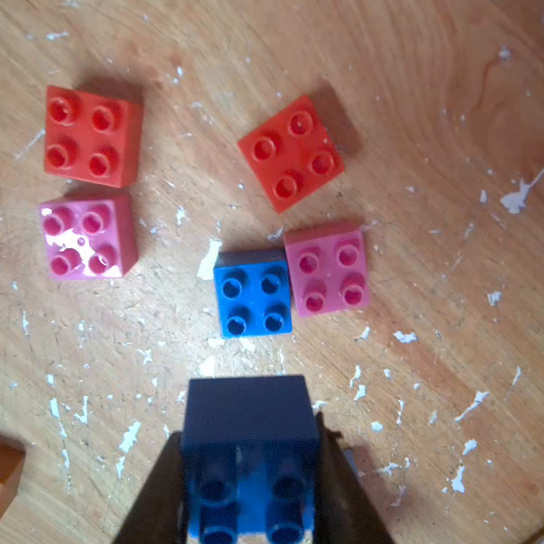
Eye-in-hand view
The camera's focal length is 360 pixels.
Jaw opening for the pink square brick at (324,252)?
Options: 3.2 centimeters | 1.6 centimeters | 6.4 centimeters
3.2 centimeters
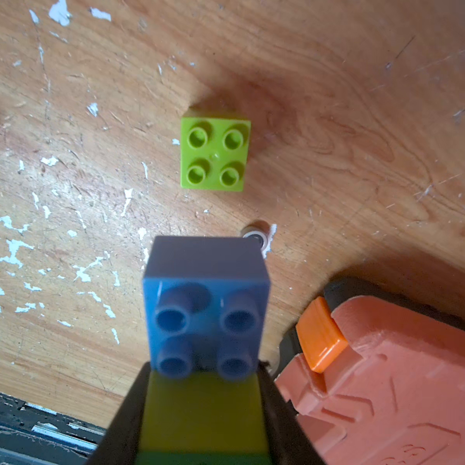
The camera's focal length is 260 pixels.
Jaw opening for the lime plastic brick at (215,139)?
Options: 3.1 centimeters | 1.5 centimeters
3.1 centimeters
